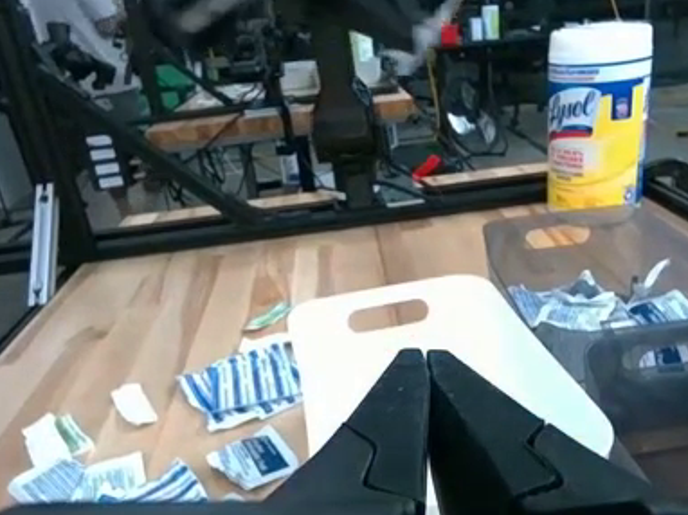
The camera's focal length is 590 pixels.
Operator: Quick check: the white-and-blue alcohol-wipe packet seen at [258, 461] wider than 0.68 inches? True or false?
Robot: true
